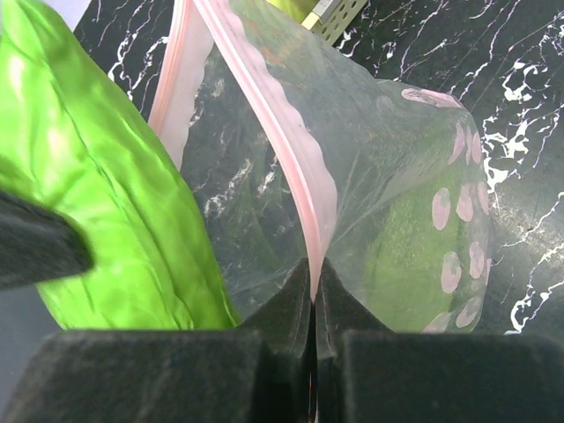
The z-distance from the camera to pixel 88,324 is 9.5 cm.
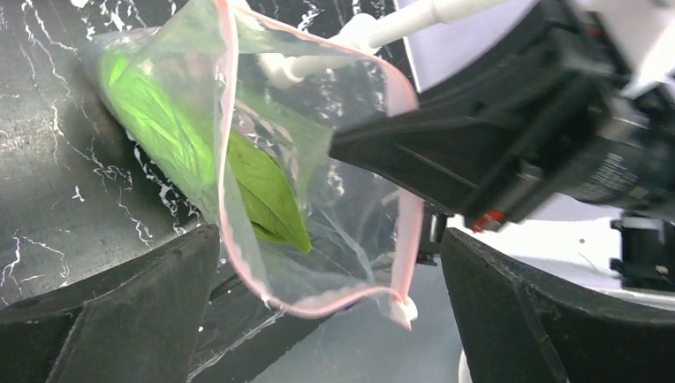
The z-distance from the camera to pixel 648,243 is 40.8 cm.
